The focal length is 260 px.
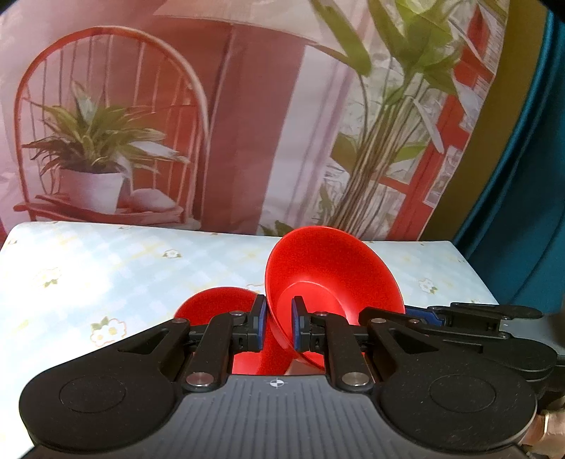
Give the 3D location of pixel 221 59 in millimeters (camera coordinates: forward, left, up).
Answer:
(294, 74, 240)

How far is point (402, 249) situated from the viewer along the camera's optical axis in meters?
0.490

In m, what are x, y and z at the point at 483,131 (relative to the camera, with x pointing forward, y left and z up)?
(0.402, -0.456, 0.227)

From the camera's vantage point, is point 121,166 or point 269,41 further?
point 121,166

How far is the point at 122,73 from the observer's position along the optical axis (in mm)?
274

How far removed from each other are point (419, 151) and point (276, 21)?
33.6 centimetres

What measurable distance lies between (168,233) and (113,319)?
0.168m

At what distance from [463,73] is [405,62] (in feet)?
0.444

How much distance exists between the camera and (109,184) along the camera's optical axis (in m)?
0.381

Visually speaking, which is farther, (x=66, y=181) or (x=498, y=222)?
(x=498, y=222)

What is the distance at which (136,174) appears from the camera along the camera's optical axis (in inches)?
15.14

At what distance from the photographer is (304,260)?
0.202 meters

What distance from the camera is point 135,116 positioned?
12.72 inches

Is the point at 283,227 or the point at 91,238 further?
the point at 283,227

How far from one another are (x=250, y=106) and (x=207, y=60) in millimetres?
96

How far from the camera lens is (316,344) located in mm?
99

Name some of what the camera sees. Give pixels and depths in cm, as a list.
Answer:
- red bowl (212, 304): 24.6 cm

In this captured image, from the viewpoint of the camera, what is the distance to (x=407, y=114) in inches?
14.54
